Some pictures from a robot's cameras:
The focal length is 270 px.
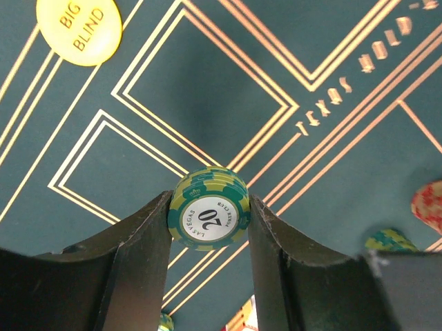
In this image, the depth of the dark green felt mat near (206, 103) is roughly 193 millimeters.
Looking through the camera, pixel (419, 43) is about 185 millimeters away.
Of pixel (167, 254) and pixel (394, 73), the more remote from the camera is pixel (394, 73).
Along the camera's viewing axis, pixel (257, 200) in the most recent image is 130 millimeters out.
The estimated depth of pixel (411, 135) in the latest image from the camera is 214 millimeters.
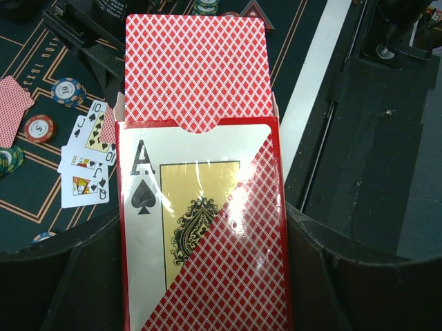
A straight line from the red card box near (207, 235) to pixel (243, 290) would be 24 millimeters long.
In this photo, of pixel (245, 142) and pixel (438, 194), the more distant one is pixel (438, 194).
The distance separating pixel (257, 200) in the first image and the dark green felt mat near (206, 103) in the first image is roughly 92 millimeters.
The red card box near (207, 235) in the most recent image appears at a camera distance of 101 millimeters.
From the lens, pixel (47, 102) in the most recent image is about 392 millimeters away.
